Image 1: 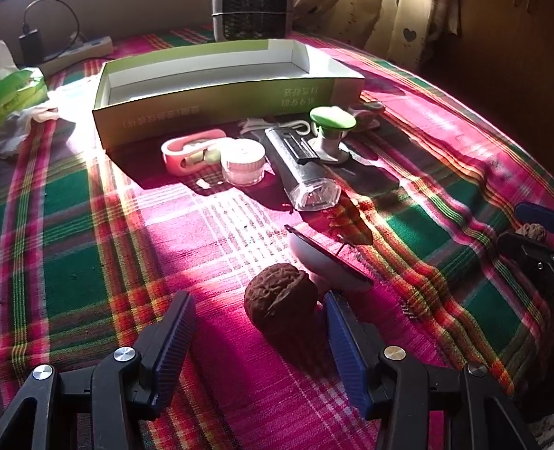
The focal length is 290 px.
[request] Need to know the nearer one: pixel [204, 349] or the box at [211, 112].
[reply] pixel [204, 349]
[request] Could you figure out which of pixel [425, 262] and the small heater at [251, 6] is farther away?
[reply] small heater at [251, 6]
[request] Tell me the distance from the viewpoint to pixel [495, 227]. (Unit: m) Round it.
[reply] 0.18
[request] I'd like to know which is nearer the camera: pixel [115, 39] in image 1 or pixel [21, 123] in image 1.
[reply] pixel [21, 123] in image 1
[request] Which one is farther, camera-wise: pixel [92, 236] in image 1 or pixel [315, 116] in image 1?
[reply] pixel [315, 116] in image 1
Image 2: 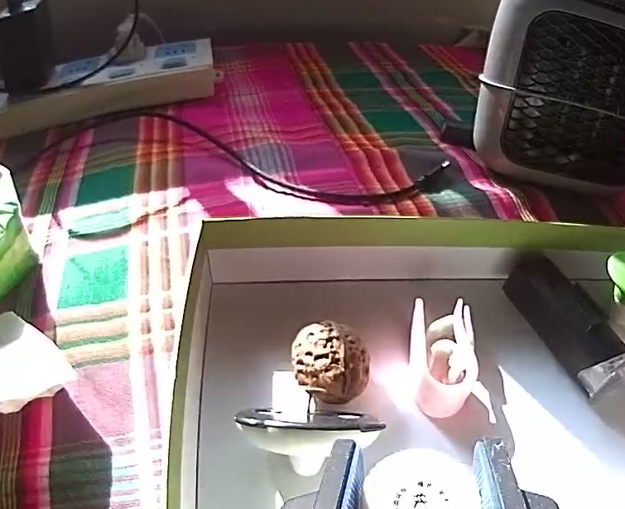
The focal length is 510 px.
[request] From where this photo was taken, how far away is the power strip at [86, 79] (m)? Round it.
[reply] 0.35
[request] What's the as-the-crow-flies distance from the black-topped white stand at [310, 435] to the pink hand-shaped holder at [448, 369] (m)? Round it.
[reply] 0.07
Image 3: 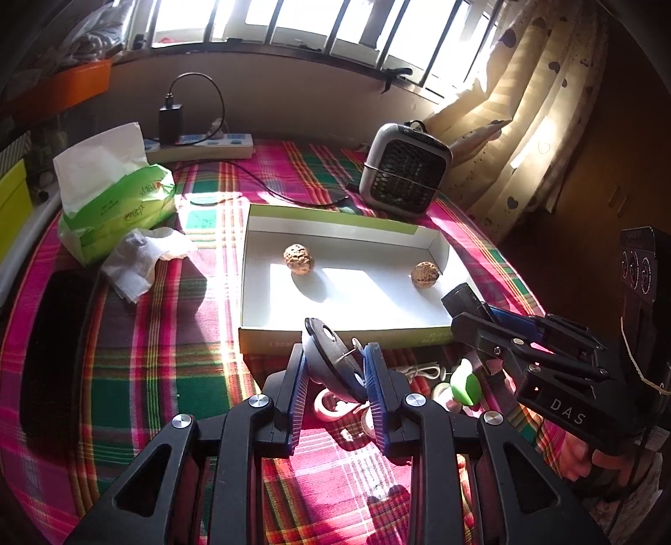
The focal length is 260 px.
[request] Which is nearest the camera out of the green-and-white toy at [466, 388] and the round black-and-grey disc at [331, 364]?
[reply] round black-and-grey disc
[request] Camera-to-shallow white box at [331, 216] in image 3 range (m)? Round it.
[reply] 0.27
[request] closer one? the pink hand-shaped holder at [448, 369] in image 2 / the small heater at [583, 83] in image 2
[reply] pink hand-shaped holder
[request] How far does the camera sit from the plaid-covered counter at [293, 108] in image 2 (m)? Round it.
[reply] 0.36
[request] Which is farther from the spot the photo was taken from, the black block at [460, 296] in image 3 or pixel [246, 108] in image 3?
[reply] pixel [246, 108] in image 3
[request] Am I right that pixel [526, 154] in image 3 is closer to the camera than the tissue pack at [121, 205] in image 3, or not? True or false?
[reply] False.
